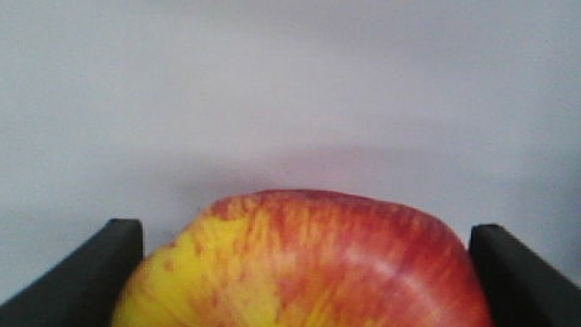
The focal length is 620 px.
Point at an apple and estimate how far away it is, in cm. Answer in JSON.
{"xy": [301, 311], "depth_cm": 9.4}
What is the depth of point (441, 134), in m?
0.148
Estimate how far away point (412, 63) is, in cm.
13.7
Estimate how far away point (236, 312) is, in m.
0.075
